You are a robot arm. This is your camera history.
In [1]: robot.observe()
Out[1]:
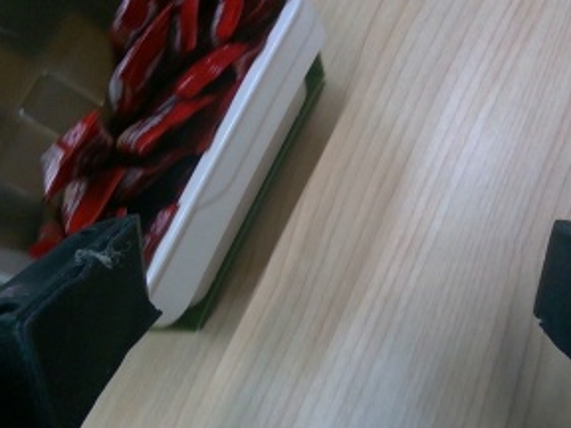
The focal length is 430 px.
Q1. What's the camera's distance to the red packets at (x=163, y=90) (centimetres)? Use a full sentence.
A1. The red packets at (x=163, y=90) have a depth from the camera of 14.8 cm.

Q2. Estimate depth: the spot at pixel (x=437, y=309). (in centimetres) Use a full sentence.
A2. The spot at pixel (x=437, y=309) sits 14.0 cm from the camera.

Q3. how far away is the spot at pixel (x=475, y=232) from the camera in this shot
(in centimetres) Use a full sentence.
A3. The spot at pixel (x=475, y=232) is at a depth of 14.3 cm.

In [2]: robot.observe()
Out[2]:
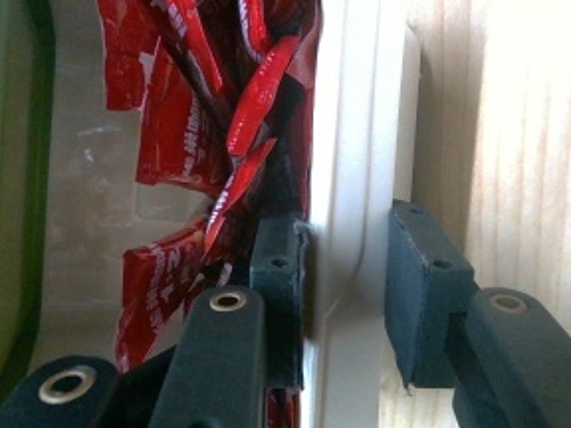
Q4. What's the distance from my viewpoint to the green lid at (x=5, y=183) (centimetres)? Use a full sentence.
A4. The camera's distance to the green lid at (x=5, y=183) comes out to 11.9 cm.

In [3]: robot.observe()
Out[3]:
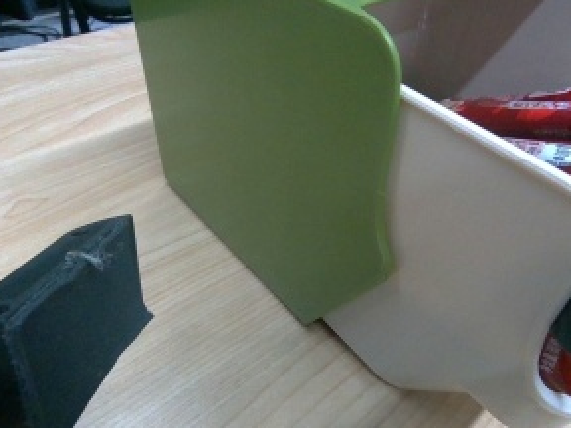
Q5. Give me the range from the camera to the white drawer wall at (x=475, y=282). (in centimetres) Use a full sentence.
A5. The camera's distance to the white drawer wall at (x=475, y=282) comes out to 9.3 cm.

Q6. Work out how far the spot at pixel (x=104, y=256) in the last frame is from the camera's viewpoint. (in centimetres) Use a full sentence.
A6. The distance from the camera to the spot at pixel (x=104, y=256) in the last frame is 7.4 cm.

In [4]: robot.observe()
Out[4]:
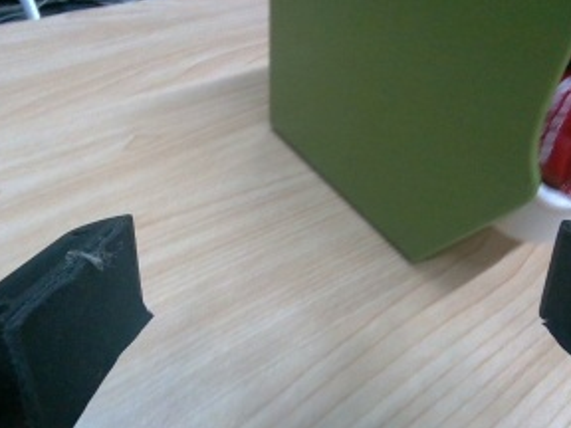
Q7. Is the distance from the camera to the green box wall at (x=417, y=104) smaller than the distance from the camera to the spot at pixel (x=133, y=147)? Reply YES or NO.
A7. YES.

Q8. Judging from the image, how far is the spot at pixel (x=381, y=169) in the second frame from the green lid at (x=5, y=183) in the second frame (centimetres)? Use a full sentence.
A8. The estimated distance from the green lid at (x=5, y=183) in the second frame to the spot at pixel (x=381, y=169) in the second frame is 10.0 cm.

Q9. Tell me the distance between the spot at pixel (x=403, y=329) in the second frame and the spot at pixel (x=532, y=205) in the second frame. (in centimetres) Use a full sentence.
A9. The spot at pixel (x=403, y=329) in the second frame and the spot at pixel (x=532, y=205) in the second frame are 6.0 cm apart.

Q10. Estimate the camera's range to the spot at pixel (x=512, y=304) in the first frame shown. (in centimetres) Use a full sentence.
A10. Looking through the camera, the spot at pixel (x=512, y=304) in the first frame shown is about 12.7 cm away.

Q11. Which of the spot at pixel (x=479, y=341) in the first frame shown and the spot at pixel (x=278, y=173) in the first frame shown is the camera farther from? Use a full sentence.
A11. Of the spot at pixel (x=479, y=341) in the first frame shown and the spot at pixel (x=278, y=173) in the first frame shown, the one sitting further away is the spot at pixel (x=278, y=173) in the first frame shown.

